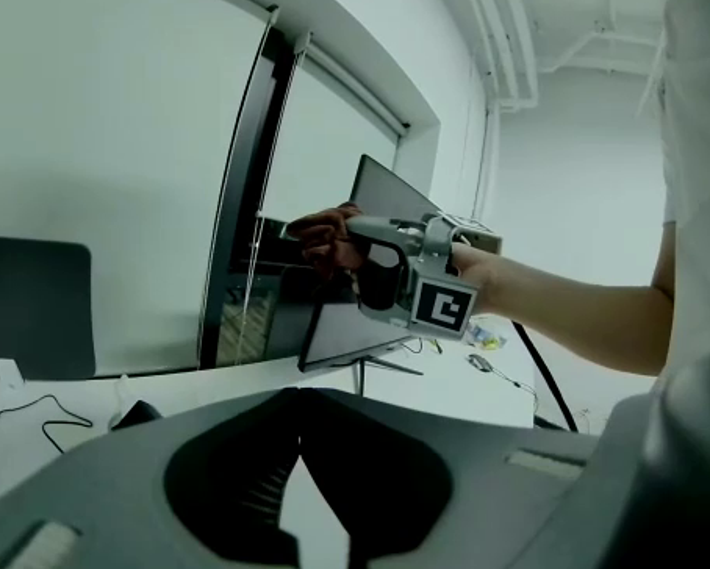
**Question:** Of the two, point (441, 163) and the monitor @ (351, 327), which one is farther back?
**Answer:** point (441, 163)

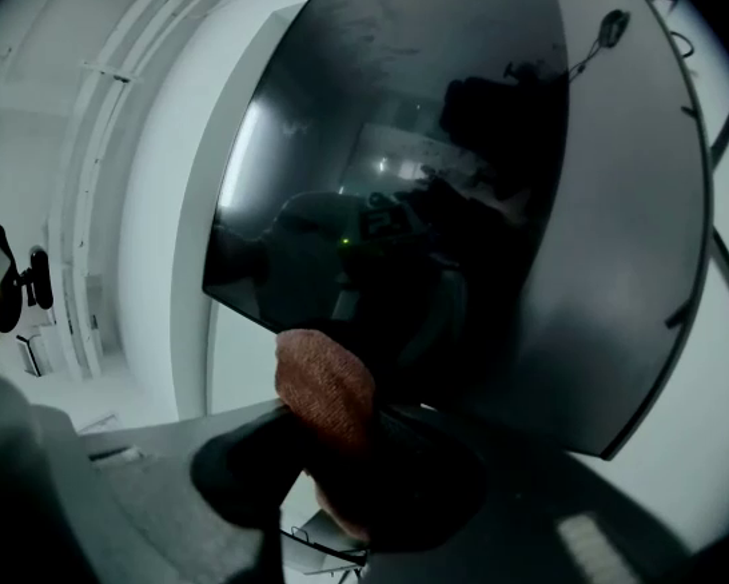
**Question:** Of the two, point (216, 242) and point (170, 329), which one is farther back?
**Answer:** point (170, 329)

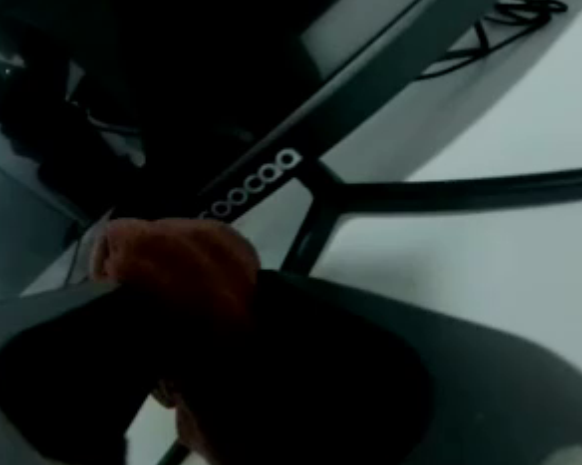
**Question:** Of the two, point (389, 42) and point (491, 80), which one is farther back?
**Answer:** point (491, 80)

